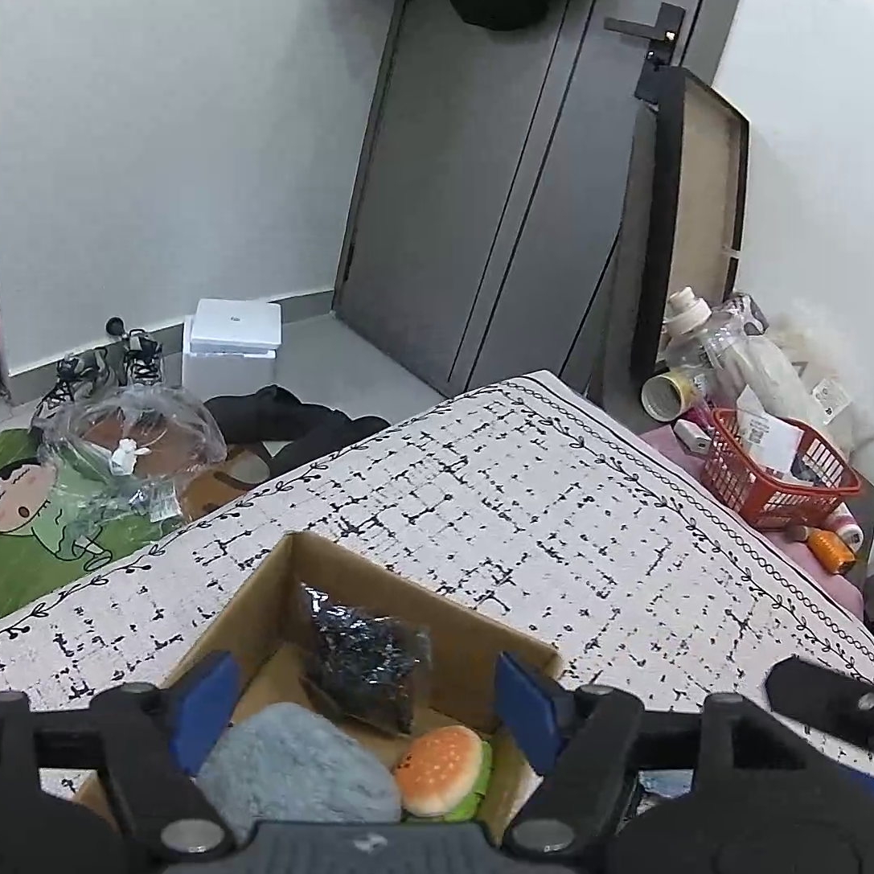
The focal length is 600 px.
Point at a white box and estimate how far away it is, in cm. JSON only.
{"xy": [207, 374], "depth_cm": 117.3}
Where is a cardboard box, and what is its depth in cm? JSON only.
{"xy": [260, 625], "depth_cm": 30.6}
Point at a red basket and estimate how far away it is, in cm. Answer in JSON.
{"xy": [769, 501], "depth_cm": 51.4}
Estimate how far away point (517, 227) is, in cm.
111.2
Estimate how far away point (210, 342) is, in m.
1.152
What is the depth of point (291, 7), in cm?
89.5
